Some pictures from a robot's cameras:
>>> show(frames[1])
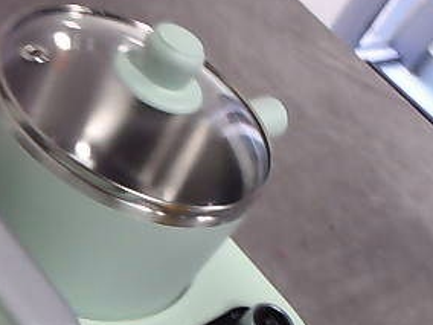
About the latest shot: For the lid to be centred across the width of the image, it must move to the right.
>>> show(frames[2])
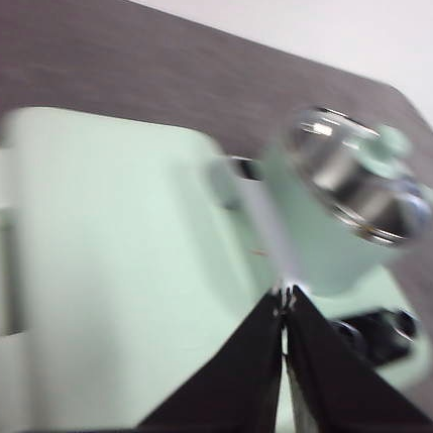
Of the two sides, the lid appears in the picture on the right.
